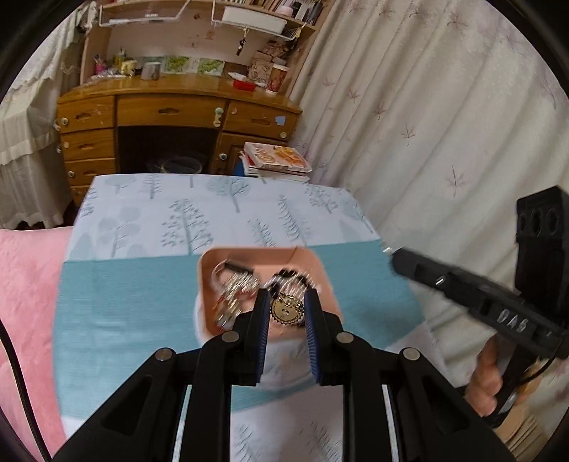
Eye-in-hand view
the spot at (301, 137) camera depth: 0.977 m
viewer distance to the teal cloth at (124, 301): 0.225 m
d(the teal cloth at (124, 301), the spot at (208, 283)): 0.124 m
